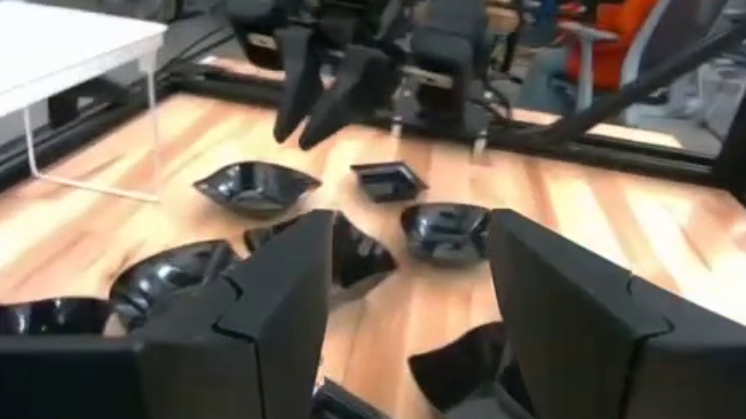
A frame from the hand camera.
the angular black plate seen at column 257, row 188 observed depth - 46.4cm
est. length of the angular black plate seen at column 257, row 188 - 9.7cm
